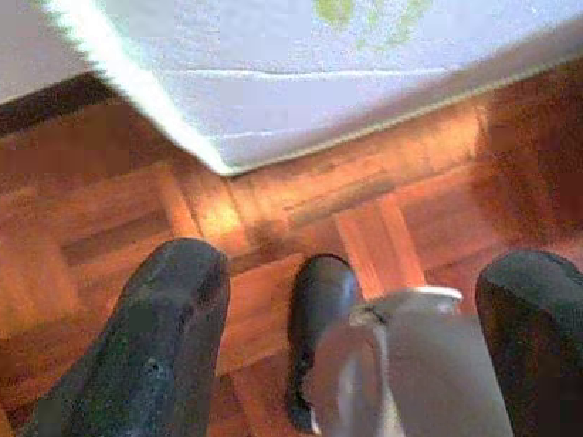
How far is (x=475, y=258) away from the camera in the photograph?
0.66m

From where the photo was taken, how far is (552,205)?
0.65 m

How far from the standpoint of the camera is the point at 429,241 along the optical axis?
2.150ft

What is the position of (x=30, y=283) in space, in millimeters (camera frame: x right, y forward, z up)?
(-298, 658, -74)

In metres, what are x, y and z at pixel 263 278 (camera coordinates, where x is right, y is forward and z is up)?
(-0.033, 0.658, -0.070)

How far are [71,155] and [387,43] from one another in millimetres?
461

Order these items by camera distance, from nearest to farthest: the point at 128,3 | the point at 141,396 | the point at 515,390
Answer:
the point at 141,396, the point at 515,390, the point at 128,3

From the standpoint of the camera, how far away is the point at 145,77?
23.6 centimetres

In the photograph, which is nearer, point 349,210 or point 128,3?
point 128,3

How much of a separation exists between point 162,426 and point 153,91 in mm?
216

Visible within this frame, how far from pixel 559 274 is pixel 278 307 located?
58.2 centimetres

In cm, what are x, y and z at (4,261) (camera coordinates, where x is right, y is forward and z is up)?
(-32.5, 65.6, -5.0)

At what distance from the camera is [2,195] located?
2.147 ft

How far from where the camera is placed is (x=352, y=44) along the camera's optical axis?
283 millimetres

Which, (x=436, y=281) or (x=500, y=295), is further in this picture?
(x=436, y=281)

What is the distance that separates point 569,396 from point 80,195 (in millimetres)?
649

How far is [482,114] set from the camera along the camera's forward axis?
0.65m

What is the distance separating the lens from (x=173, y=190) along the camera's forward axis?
65.9 centimetres

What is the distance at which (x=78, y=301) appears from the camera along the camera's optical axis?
0.66 metres

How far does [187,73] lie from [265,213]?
41.1 cm

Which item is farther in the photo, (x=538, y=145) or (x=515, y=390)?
(x=538, y=145)

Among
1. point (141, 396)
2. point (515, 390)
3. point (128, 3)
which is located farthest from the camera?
point (128, 3)

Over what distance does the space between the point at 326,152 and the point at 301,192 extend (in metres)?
0.05
